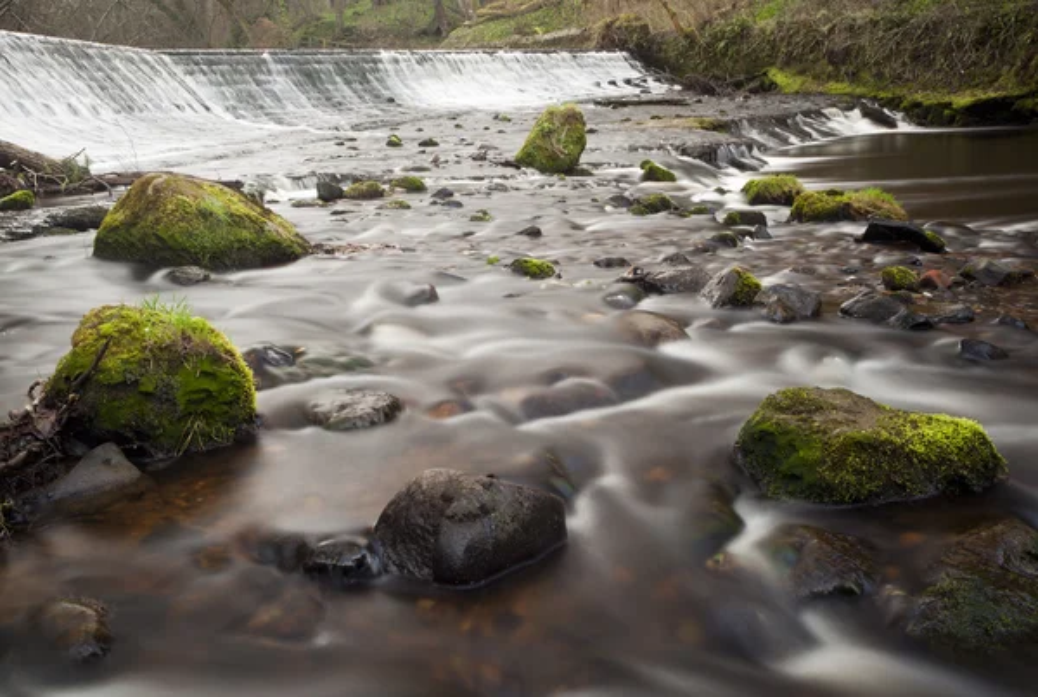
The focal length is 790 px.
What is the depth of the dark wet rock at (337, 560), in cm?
277.9
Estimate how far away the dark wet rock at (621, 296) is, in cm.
606.6
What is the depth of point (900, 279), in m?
6.012
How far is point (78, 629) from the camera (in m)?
2.418
